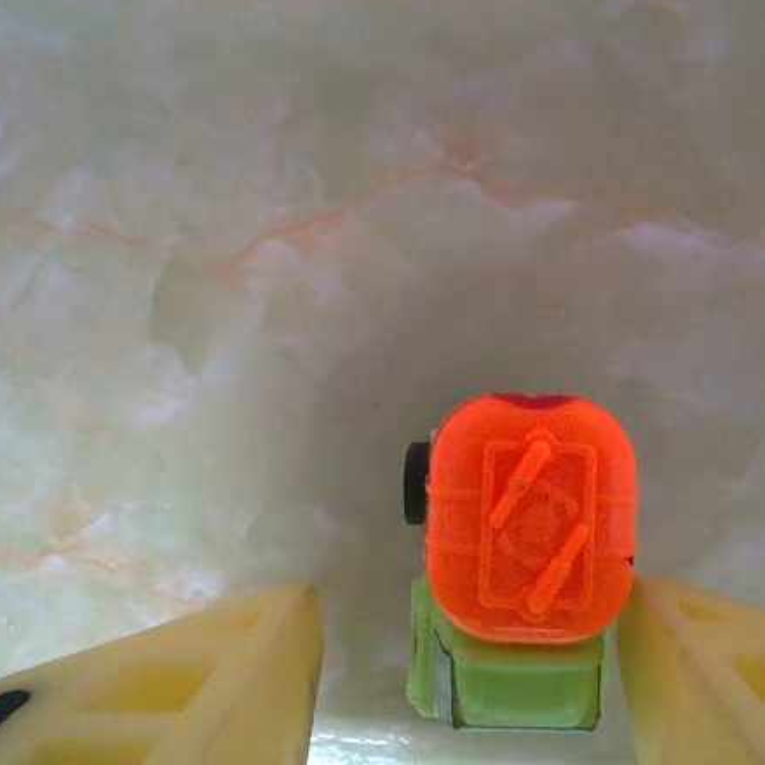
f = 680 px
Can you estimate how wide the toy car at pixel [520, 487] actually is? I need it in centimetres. approximately 2.4 centimeters
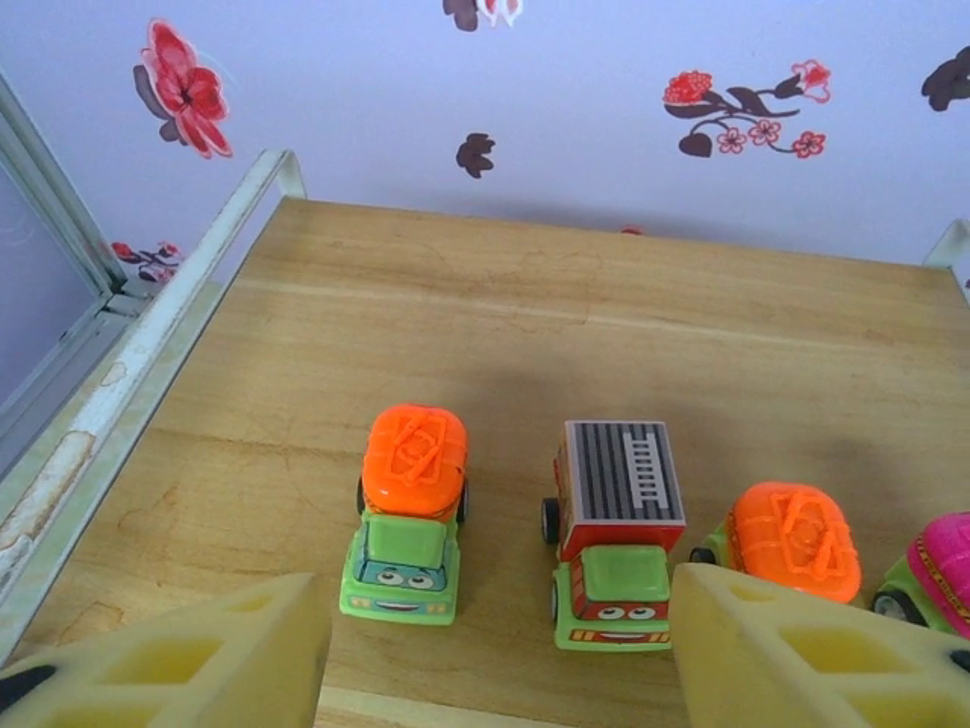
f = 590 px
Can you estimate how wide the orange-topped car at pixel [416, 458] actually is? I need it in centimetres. approximately 2.5 centimeters
